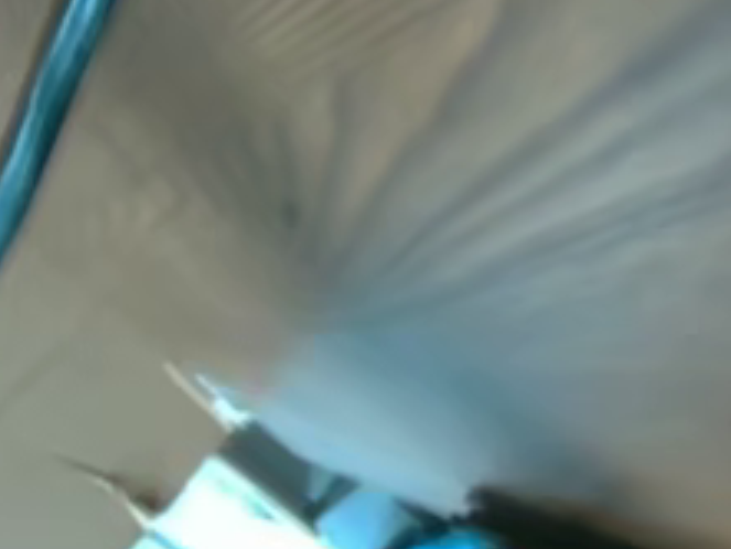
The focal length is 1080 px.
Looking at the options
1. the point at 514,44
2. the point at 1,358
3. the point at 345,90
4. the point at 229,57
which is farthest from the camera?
the point at 1,358

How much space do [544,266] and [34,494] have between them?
26.81 inches

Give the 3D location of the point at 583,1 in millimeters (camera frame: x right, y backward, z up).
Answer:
(31, -152, 39)

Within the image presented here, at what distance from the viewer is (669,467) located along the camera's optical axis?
28.8cm

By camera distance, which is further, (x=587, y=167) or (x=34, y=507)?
(x=34, y=507)

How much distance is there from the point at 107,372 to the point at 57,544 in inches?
5.38

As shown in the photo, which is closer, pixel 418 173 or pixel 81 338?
pixel 418 173

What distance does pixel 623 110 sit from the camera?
167mm

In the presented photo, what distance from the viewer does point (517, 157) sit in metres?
0.20

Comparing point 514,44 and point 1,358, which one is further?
point 1,358

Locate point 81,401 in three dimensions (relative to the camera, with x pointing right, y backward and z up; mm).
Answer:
(-221, -846, -100)

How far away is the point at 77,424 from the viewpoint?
2.771ft

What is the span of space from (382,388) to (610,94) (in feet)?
0.95

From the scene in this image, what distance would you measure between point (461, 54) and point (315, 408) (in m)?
0.43

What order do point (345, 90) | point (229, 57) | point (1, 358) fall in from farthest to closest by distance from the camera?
1. point (1, 358)
2. point (229, 57)
3. point (345, 90)

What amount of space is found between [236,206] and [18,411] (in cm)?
52.7

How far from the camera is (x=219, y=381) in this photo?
793mm

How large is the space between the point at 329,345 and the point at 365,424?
10.6 centimetres

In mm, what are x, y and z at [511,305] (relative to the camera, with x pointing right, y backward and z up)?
(37, -268, -8)

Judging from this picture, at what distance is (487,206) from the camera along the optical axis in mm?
229

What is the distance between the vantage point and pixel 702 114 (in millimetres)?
154

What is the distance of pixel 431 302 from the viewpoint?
1.012 feet

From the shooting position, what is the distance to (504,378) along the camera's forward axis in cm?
32.2
